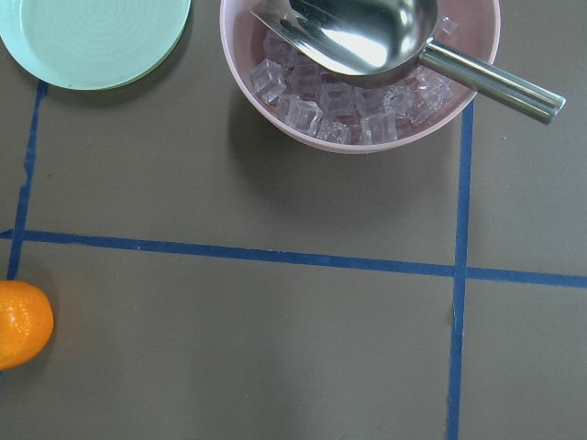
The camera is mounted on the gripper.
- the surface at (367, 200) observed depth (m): 0.38
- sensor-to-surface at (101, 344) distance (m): 0.37
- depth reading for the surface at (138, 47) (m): 0.40
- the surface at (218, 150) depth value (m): 0.39
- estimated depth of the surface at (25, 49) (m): 0.40
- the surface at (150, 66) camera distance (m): 0.39
